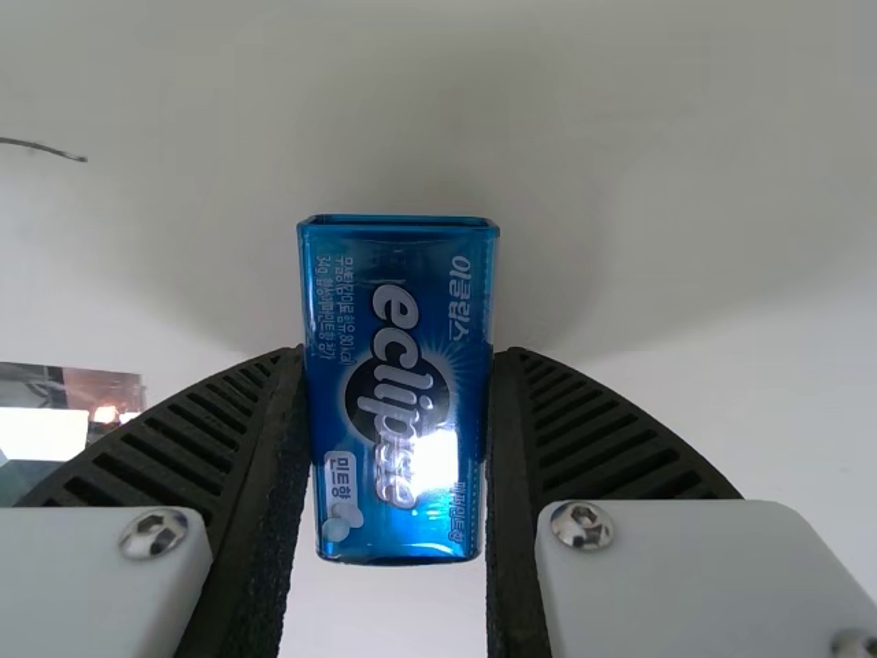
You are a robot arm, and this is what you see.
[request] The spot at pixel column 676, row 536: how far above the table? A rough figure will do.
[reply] 9 cm
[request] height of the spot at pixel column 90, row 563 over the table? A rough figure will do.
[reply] 9 cm
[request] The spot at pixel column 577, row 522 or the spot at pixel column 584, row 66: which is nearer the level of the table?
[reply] The spot at pixel column 584, row 66
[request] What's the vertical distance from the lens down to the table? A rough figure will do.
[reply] 14 cm
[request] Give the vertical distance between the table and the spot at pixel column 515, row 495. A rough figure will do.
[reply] 7 cm
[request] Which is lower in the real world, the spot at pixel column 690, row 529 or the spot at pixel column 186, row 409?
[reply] The spot at pixel column 186, row 409
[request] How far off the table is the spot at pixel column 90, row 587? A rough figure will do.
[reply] 9 cm
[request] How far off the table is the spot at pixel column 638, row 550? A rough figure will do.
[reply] 9 cm
